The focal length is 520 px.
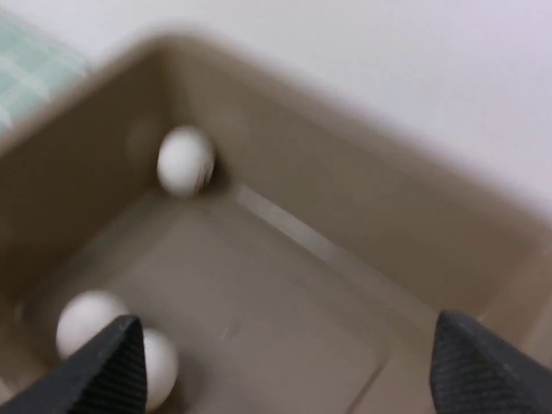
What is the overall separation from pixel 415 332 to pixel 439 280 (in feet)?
0.111

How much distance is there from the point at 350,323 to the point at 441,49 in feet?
0.491

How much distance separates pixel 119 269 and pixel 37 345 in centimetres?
6.2

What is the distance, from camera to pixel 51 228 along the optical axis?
0.317 meters

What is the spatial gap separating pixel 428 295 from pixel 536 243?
2.71 inches

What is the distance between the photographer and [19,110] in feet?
1.411

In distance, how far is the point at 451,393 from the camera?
107mm

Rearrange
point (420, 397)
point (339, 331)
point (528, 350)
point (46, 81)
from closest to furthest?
1. point (528, 350)
2. point (420, 397)
3. point (339, 331)
4. point (46, 81)

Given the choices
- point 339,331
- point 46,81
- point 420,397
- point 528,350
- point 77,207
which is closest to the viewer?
point 528,350

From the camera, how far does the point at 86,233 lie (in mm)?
337

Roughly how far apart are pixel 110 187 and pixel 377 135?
6.88 inches

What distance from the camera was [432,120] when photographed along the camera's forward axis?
268 mm

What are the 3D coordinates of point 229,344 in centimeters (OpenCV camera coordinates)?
(-2.6, 7.6, 28.9)

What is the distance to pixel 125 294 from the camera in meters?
0.315

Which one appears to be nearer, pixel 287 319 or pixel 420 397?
pixel 420 397

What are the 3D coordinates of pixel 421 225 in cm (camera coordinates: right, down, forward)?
(7.9, 1.0, 28.4)

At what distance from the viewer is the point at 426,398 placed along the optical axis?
0.265 meters

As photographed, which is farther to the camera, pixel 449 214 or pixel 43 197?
pixel 43 197

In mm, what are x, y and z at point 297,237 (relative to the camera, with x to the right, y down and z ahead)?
(14, 19, 326)

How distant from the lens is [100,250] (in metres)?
0.334

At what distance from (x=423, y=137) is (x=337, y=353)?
0.124 meters

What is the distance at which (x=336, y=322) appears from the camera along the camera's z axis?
0.956 ft

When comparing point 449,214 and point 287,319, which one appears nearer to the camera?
point 449,214
